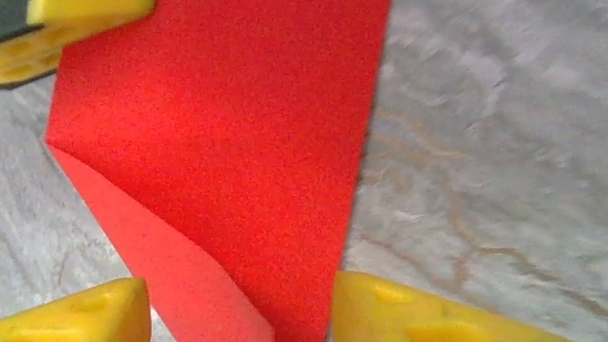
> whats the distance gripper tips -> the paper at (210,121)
7.6 cm
